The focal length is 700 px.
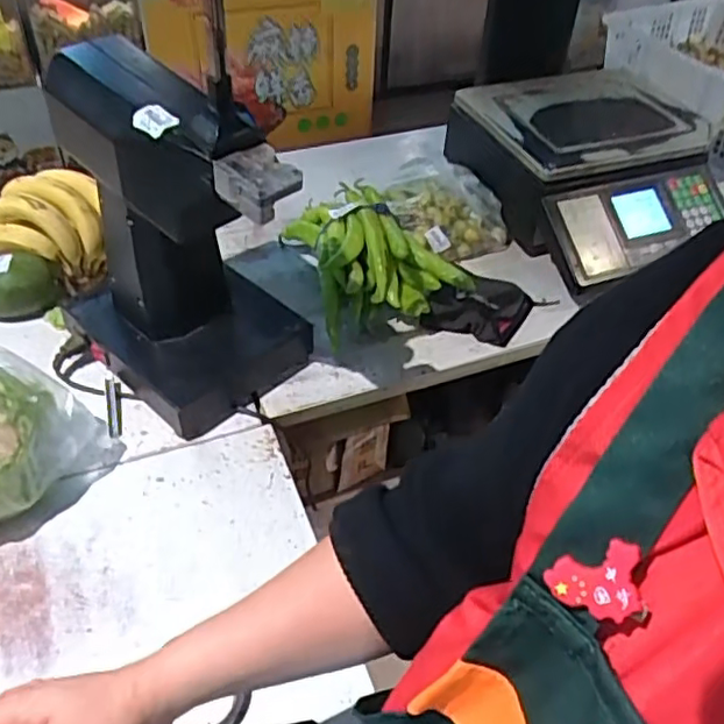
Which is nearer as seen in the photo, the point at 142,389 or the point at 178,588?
the point at 178,588

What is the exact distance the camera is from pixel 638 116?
1.011 metres

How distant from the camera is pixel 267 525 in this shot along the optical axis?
0.763 meters

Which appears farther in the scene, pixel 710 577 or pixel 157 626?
pixel 157 626

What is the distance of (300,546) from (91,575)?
213mm

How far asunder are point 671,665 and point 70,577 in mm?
634

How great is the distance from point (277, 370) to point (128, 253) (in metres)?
0.229

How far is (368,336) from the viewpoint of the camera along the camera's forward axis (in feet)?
3.205

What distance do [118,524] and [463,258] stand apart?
0.604 metres

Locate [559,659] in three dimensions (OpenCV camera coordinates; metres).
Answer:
(0.071, 0.107, 0.253)

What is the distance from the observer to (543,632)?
0.849 ft

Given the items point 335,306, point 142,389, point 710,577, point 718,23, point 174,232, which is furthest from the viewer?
point 718,23

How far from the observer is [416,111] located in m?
2.136

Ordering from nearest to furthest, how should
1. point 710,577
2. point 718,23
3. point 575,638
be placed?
point 710,577, point 575,638, point 718,23

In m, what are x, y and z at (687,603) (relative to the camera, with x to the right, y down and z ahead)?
(0.104, 0.077, 0.224)

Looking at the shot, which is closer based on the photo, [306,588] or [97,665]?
[306,588]

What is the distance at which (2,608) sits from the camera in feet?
2.237

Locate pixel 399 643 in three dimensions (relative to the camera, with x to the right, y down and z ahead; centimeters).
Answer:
(2.4, 17.7, 44.2)

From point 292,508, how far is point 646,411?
578 millimetres

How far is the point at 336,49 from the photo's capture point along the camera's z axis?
2.237 metres

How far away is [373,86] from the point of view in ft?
8.976

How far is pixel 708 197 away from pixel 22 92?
189.3 centimetres

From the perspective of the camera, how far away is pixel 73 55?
71.9cm
